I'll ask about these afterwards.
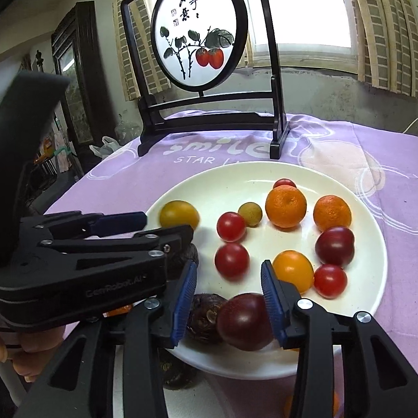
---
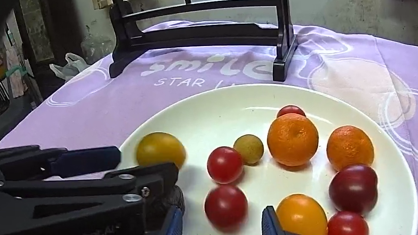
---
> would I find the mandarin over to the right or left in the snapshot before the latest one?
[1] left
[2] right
[2]
